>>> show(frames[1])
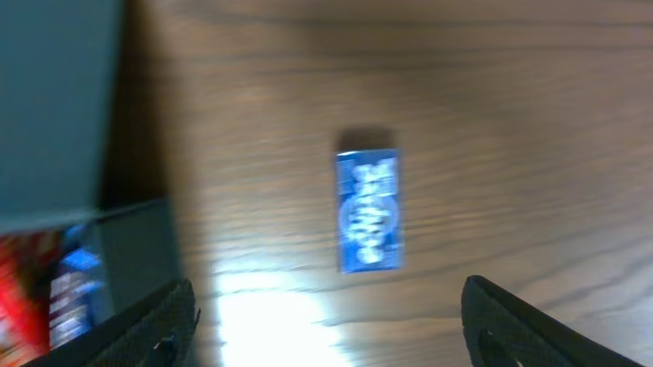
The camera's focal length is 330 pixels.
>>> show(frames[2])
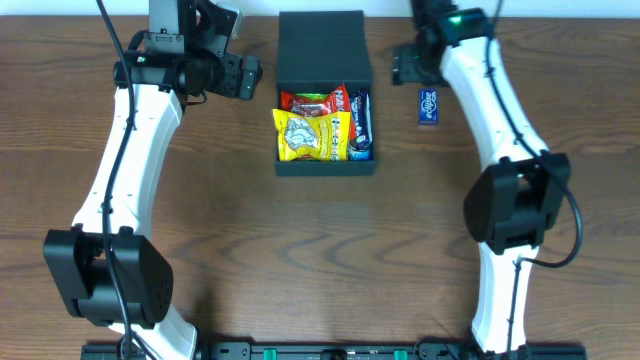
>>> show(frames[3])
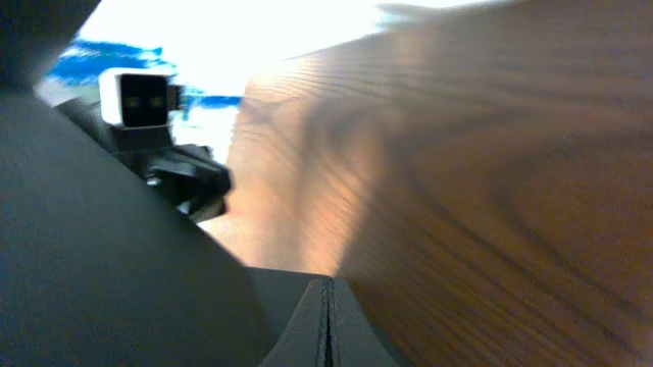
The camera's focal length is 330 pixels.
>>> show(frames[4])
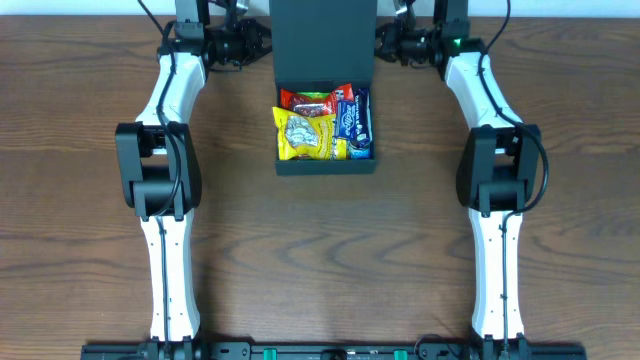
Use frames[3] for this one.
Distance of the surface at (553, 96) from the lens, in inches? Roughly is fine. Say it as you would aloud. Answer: Six inches
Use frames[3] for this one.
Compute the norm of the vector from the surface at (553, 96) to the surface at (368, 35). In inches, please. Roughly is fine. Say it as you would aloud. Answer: Nine inches
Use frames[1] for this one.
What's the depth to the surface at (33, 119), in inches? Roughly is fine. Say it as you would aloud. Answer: Six inches
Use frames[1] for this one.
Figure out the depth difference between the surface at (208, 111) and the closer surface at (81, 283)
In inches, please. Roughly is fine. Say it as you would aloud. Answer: Two inches
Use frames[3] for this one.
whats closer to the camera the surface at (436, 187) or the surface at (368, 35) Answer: The surface at (436, 187)
